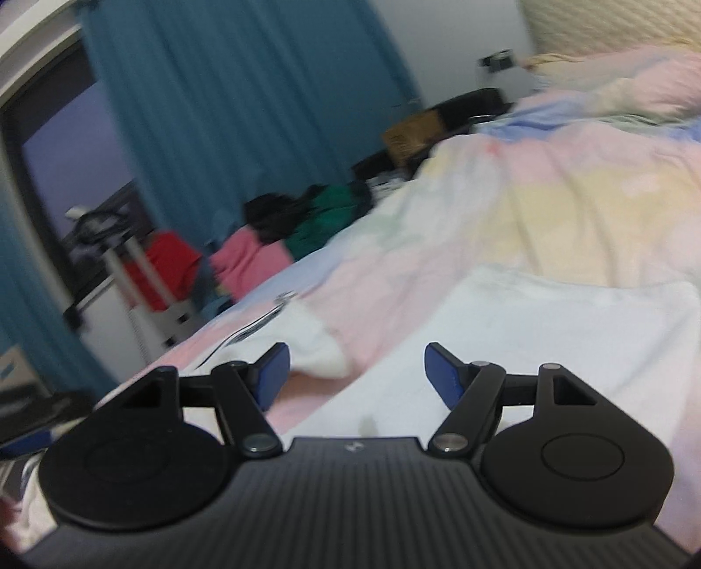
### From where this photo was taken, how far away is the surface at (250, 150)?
1.506 m.

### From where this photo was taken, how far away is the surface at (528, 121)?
0.667 m.

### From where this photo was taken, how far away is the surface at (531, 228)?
0.350 m.

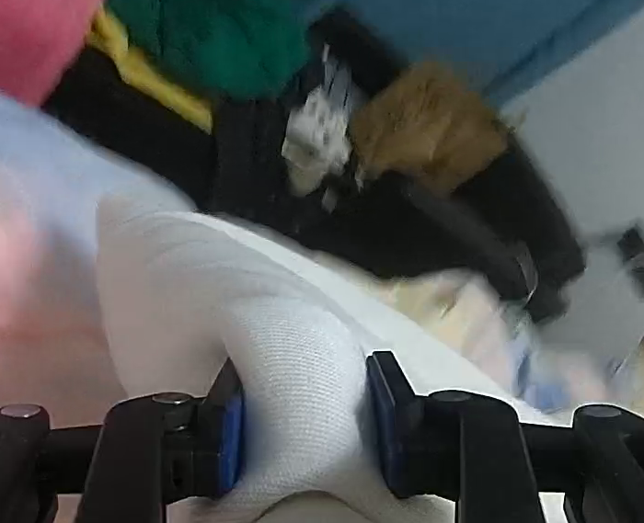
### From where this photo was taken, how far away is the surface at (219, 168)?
1.056 m.

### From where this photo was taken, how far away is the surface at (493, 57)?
1.811 m.

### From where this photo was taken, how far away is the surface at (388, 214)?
1.126 m.

